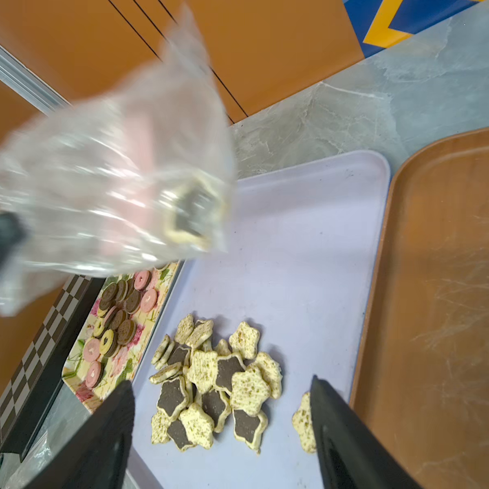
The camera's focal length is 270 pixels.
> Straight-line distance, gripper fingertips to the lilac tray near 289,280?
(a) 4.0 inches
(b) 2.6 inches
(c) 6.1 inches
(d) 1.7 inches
c
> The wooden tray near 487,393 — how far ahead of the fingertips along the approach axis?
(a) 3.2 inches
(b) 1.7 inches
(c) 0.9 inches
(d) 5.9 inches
c
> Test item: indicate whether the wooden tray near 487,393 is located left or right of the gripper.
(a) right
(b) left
a
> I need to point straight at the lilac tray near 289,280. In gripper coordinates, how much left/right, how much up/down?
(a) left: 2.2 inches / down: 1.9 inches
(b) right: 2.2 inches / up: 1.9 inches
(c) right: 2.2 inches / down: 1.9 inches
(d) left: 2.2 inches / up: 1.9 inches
c
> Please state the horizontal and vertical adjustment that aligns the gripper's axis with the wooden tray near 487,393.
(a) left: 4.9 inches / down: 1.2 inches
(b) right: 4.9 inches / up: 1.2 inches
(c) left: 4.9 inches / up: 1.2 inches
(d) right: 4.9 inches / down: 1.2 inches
d
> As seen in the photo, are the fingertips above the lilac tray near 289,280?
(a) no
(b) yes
a
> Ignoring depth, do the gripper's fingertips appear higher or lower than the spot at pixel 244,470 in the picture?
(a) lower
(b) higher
b
